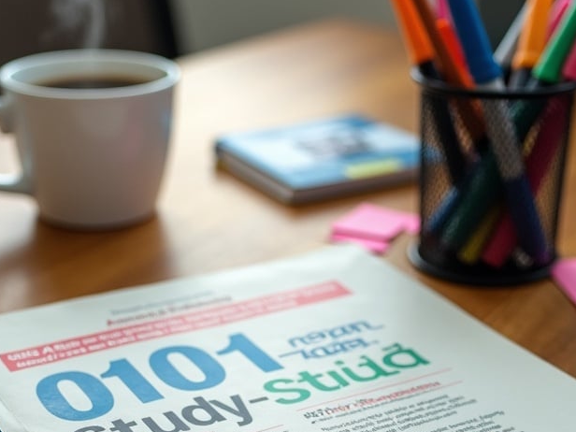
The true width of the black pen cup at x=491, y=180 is 9.2 cm.
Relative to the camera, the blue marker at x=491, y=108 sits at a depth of 72.4 cm.
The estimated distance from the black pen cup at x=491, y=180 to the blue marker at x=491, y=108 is 3.5 cm.
